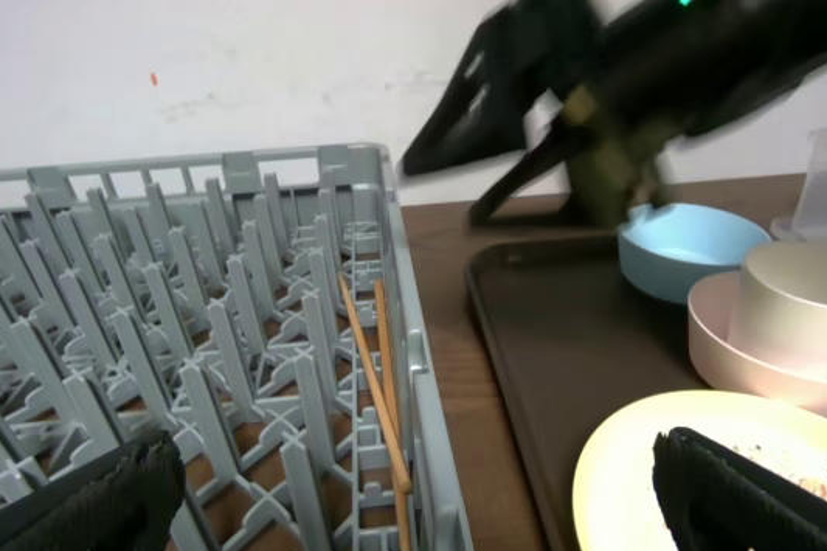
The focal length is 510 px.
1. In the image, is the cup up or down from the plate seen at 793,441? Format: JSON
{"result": "up"}
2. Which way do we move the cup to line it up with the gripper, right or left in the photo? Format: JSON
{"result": "left"}
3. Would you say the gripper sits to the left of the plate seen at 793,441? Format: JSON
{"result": true}
